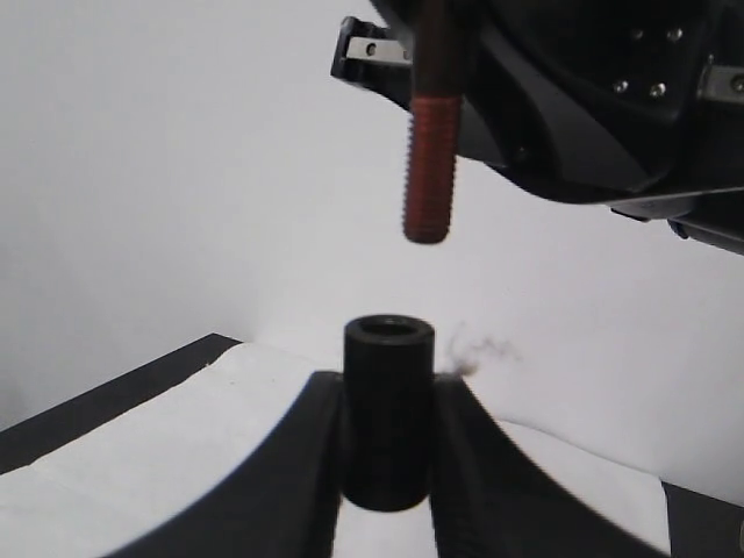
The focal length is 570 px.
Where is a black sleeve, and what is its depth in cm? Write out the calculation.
Position in the image: (390, 390)
Edge pixels: (388, 315), (388, 512)
Size in the image = 512 - 315 = 197 px
Actual size: about 3.5 cm
Depth = focal length * actual size / size in the image = 570 * 3.5 / 197 = 10.1 cm
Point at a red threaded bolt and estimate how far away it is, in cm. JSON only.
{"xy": [427, 174], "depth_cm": 10.7}
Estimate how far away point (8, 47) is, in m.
0.833
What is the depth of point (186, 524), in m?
0.066
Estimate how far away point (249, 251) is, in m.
0.785
